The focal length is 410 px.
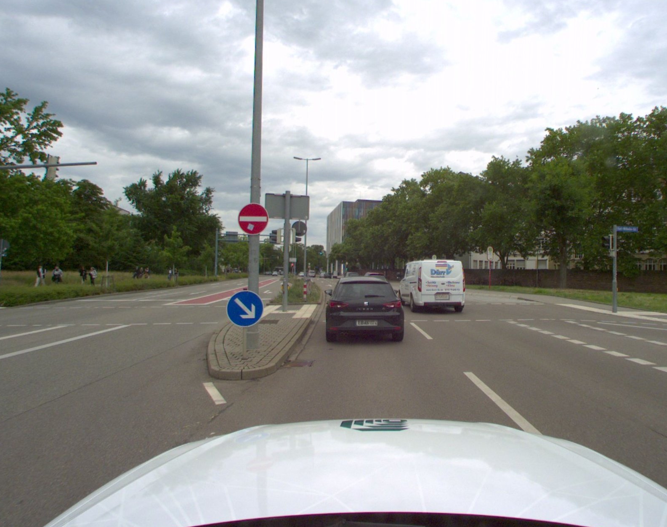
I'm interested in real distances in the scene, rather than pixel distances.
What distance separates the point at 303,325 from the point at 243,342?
2.73 m

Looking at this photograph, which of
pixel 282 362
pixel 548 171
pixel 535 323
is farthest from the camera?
pixel 548 171

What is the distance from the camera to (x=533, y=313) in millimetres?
14356

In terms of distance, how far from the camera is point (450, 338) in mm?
9405

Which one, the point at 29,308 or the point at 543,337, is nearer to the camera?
the point at 543,337

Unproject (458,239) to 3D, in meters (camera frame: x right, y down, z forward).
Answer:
(18.45, -3.50, 57.98)

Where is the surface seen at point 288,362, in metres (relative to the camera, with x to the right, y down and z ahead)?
(-0.74, 1.68, 7.15)

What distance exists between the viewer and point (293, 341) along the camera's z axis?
344 inches

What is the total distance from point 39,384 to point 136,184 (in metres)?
72.2

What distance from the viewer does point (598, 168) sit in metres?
38.5

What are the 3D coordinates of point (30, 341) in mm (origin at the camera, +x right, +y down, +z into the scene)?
(-7306, 1874, 10638)

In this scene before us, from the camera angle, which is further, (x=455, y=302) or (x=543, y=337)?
(x=455, y=302)

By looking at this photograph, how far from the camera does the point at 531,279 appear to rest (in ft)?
162

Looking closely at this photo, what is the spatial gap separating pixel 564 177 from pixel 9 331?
98.6 ft

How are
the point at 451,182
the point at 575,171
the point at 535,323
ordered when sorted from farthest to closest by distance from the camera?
the point at 451,182 > the point at 575,171 > the point at 535,323

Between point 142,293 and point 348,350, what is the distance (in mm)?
28746

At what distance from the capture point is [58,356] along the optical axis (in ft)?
28.3

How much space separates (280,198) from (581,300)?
1632 cm

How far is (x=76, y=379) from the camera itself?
260 inches

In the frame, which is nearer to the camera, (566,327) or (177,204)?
(566,327)

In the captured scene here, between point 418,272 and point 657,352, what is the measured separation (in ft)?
26.7

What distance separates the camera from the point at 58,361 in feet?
26.4

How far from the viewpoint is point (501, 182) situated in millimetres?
52091
